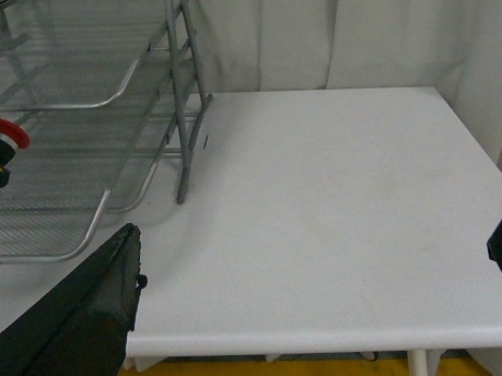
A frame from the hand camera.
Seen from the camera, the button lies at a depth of 42.3 cm.
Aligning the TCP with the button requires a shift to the left.
